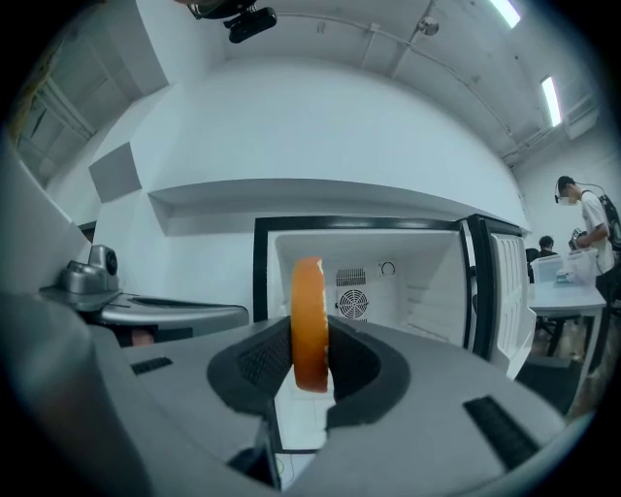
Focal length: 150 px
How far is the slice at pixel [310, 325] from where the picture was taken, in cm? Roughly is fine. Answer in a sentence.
The image puts the slice at pixel [310, 325] at a depth of 9 centimeters.

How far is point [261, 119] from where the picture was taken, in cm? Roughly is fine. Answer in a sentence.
The image puts point [261, 119] at a depth of 51 centimeters.

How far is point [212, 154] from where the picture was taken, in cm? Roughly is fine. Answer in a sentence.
The image puts point [212, 154] at a depth of 45 centimeters.

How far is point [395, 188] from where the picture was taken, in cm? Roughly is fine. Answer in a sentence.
The image puts point [395, 188] at a depth of 53 centimeters.

